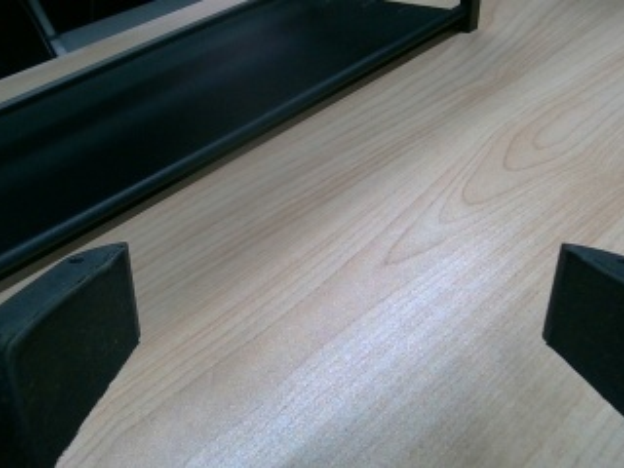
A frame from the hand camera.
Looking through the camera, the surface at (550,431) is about 0.138 metres away.
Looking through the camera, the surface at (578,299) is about 0.088 metres away.
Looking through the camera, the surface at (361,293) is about 0.186 metres away.
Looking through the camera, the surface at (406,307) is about 0.178 metres away.
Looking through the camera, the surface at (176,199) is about 0.254 metres away.
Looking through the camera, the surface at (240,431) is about 0.150 metres away.
